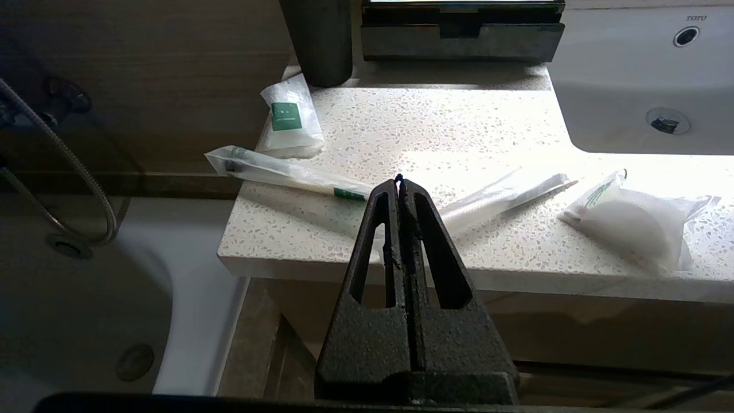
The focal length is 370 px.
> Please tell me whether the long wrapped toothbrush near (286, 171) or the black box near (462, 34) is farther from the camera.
the black box
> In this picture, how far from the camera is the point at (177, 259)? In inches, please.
about 23.5 in
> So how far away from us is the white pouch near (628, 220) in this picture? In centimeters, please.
about 27.6 cm
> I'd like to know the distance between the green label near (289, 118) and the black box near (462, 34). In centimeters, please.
about 21.5 cm
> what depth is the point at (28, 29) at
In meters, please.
about 0.502 m
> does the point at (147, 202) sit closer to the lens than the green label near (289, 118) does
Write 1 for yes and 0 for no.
0
